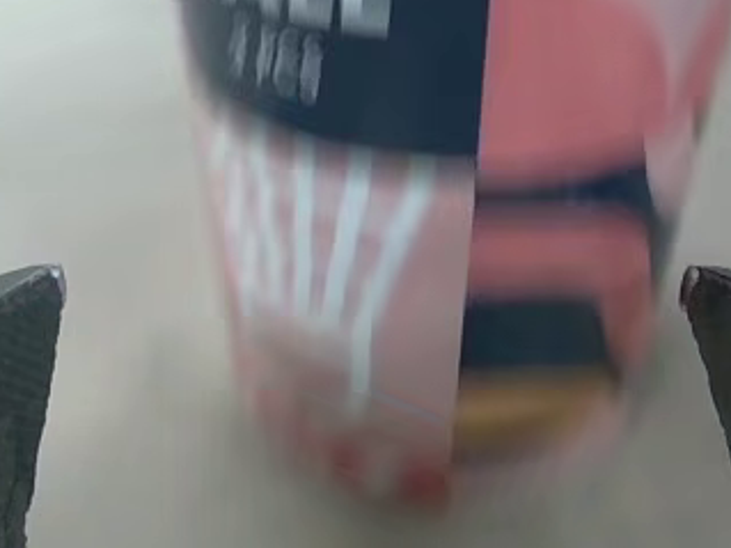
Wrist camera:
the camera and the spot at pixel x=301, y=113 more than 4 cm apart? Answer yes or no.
yes
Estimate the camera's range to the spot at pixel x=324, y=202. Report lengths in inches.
4
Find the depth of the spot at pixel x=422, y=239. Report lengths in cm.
10
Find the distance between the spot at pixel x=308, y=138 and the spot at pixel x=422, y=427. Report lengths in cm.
4
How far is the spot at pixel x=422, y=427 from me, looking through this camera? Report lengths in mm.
115
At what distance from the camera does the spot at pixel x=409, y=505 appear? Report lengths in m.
0.12
